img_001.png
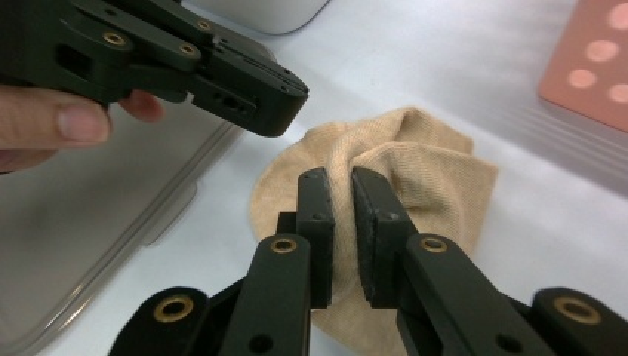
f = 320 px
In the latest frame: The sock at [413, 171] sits 9.4 centimetres from the camera.
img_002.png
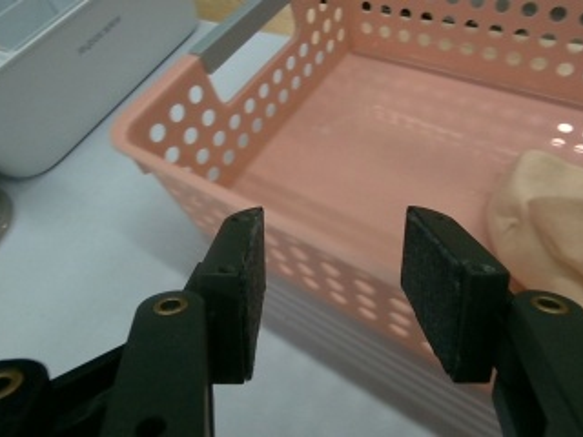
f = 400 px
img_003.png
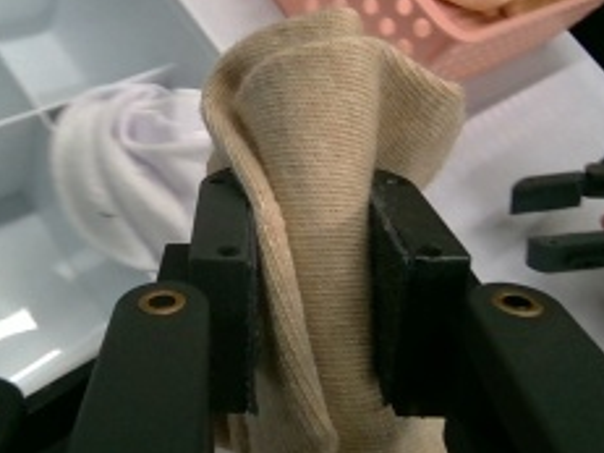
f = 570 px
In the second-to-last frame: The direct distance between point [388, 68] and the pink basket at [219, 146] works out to 14.7 centimetres.
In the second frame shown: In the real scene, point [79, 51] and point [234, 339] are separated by 28.7 centimetres, point to point.
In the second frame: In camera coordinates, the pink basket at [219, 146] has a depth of 23.4 centimetres.
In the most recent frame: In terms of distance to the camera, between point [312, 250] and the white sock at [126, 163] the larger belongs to the white sock at [126, 163].
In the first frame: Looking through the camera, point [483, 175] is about 10.3 centimetres away.
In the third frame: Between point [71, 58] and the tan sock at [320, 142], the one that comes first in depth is the tan sock at [320, 142].
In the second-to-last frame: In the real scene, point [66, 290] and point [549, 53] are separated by 32.3 centimetres, point to point.
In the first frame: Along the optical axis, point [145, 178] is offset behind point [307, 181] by 11.1 centimetres.
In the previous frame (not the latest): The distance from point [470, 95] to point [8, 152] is 31.7 centimetres.
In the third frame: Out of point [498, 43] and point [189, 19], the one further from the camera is point [498, 43].
